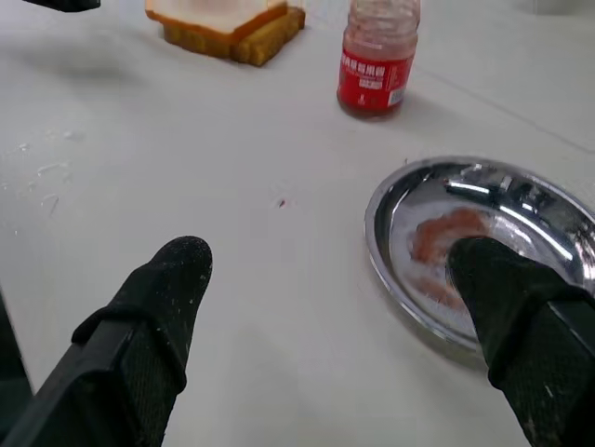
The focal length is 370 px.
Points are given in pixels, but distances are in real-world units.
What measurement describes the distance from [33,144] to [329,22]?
1.119 ft

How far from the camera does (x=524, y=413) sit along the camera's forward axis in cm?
7.1

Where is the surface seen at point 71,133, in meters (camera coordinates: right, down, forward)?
(-0.181, -0.075, 0.298)

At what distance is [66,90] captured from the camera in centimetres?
33.8

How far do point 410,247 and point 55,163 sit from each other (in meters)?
0.26

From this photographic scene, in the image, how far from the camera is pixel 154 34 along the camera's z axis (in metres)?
0.41

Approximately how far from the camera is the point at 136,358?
0.202 feet

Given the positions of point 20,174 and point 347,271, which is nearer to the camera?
point 347,271

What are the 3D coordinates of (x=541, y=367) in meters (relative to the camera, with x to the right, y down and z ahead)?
(0.045, 0.026, 0.066)

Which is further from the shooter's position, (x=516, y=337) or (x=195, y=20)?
(x=195, y=20)

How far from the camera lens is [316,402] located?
0.17 metres

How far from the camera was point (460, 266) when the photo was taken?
97mm

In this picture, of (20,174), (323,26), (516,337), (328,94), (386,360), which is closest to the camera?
(516,337)

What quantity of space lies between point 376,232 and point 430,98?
0.622 ft

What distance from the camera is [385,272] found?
0.19 meters

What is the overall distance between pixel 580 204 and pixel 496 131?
0.11m

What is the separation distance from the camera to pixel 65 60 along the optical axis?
1.235 feet

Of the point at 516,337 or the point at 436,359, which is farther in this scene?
the point at 436,359

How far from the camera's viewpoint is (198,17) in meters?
0.37

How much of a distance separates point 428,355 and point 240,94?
266 mm

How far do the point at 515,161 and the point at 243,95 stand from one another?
0.23 m

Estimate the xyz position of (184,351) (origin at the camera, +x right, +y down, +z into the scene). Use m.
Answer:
(-0.023, 0.027, 0.078)

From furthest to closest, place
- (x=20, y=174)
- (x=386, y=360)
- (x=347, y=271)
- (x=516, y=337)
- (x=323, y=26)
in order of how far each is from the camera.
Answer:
(x=323, y=26)
(x=20, y=174)
(x=347, y=271)
(x=386, y=360)
(x=516, y=337)
